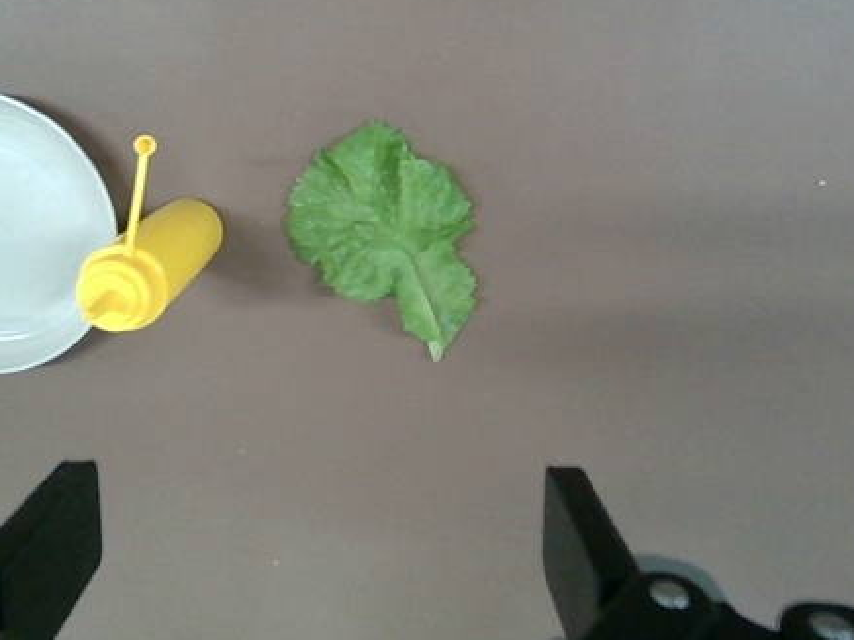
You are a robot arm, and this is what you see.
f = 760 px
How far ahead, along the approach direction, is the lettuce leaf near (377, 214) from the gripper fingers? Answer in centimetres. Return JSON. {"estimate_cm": 35.7}
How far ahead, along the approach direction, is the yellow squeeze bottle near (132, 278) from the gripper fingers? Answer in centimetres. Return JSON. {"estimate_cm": 22.2}
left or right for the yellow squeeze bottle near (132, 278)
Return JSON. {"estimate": "left"}
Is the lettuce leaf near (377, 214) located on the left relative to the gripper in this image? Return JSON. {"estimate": false}
